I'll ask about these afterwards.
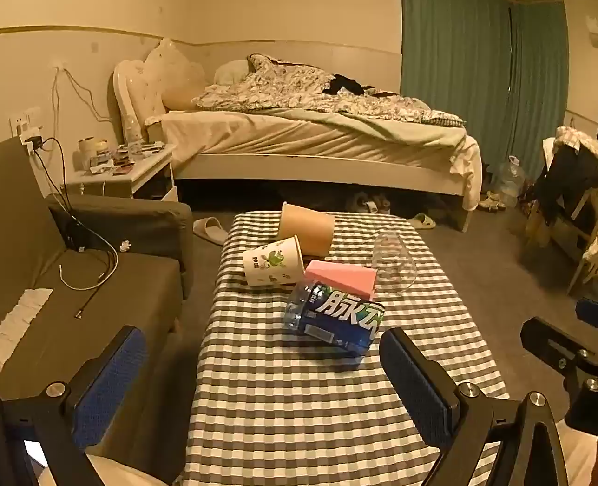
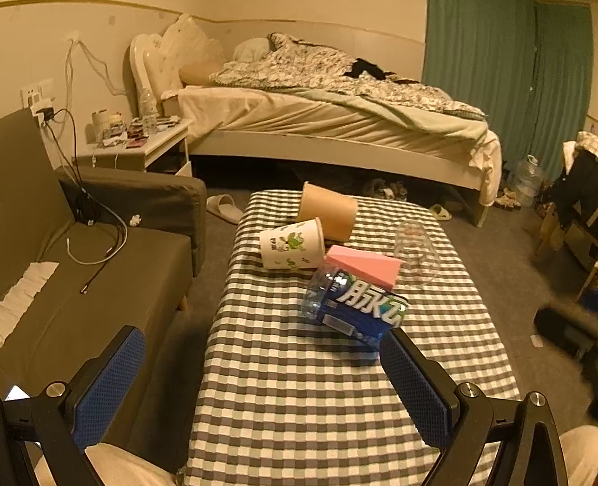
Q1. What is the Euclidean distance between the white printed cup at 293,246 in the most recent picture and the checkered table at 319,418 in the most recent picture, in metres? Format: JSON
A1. {"value_m": 0.207}

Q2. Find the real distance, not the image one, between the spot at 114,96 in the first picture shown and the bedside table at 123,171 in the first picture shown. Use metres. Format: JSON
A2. {"value_m": 0.639}

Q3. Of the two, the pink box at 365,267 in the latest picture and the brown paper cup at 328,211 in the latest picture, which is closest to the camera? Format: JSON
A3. {"value": "pink box"}

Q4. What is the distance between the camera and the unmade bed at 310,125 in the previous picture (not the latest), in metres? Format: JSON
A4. {"value_m": 1.357}

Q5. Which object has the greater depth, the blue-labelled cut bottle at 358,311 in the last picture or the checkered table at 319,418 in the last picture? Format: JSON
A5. {"value": "blue-labelled cut bottle"}

